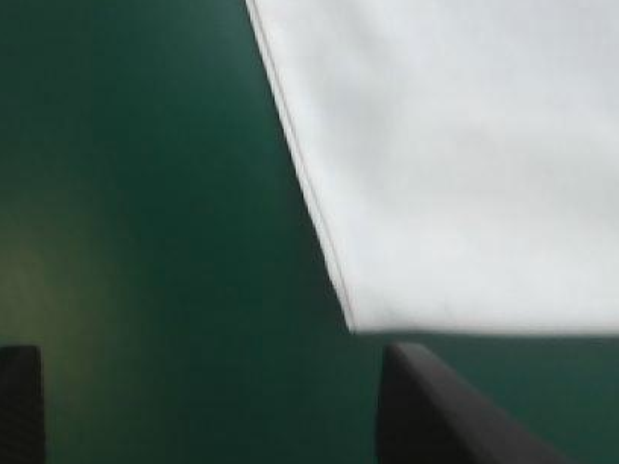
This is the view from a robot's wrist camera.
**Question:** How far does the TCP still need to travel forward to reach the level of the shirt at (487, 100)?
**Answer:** The shirt at (487, 100): 12.5 cm.

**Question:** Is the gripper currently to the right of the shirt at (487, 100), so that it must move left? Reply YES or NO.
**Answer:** NO.

